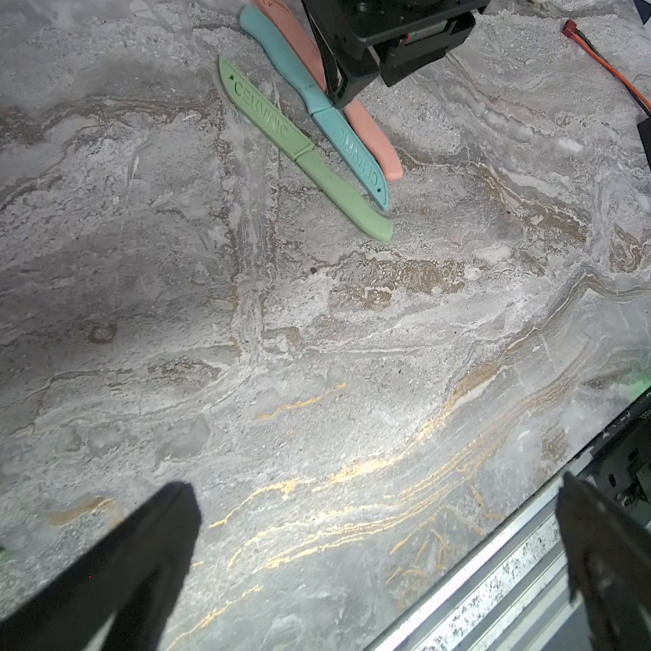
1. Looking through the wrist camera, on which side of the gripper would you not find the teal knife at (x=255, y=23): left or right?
Right.
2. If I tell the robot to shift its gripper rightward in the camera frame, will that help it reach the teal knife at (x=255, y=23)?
No.
